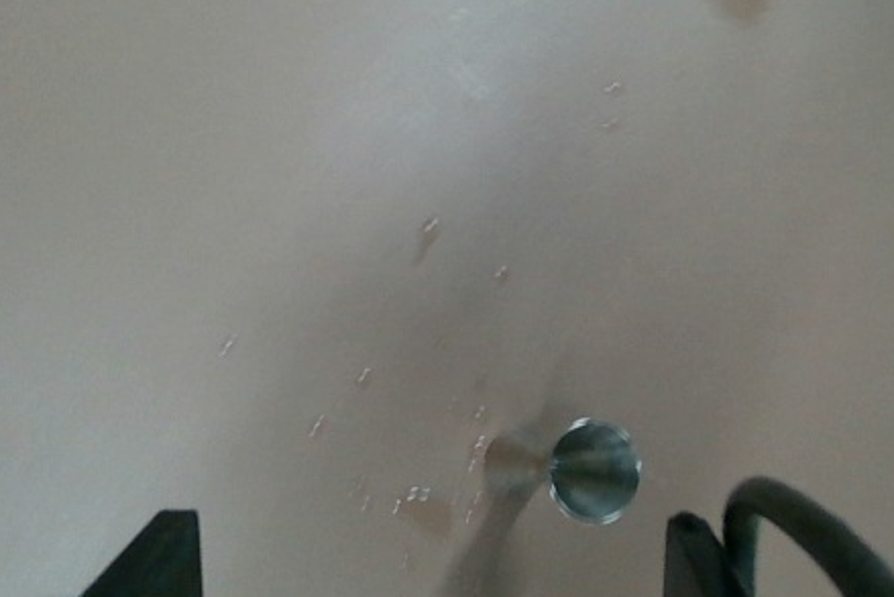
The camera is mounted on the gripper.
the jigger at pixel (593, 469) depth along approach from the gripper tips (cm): 21.6
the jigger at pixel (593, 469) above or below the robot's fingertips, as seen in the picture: above
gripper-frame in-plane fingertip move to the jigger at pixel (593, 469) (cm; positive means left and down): -6.4, 6.1
